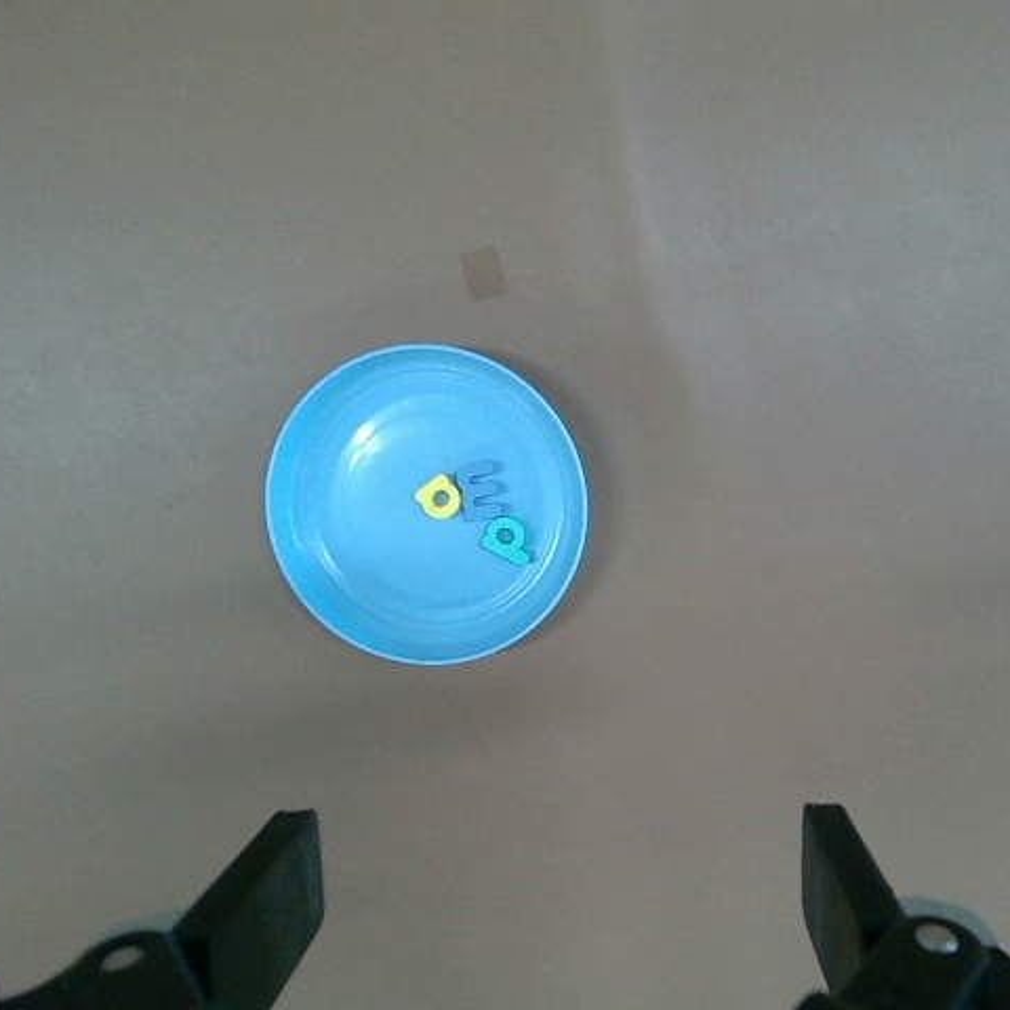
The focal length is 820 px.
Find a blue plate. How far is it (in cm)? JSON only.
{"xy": [415, 588], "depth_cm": 52.7}
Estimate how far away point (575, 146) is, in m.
0.492
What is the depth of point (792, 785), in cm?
55.1
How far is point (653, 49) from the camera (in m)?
0.485
